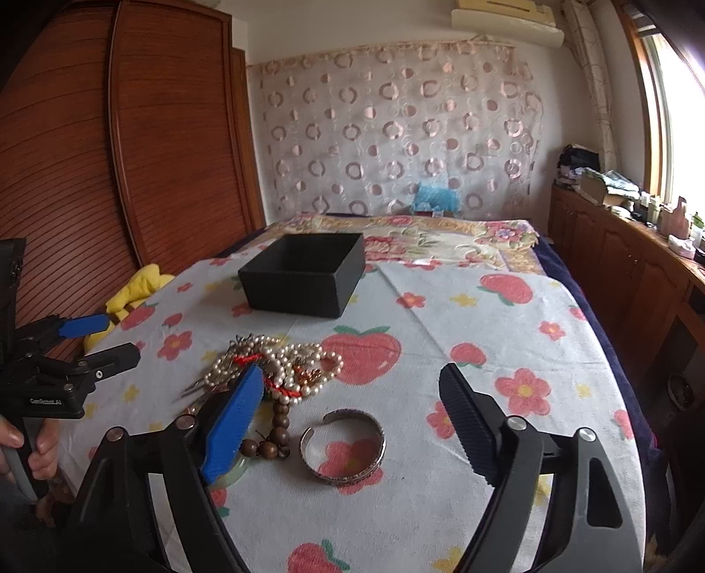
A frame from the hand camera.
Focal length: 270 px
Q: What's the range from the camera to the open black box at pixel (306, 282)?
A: approximately 11.3 in
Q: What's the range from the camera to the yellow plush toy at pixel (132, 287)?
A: approximately 21.7 in
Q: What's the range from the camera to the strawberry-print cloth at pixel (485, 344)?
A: approximately 9.6 in
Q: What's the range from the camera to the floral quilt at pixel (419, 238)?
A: approximately 48.4 in
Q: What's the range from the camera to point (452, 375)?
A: approximately 3.8 in
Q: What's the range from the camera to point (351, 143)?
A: approximately 74.4 in
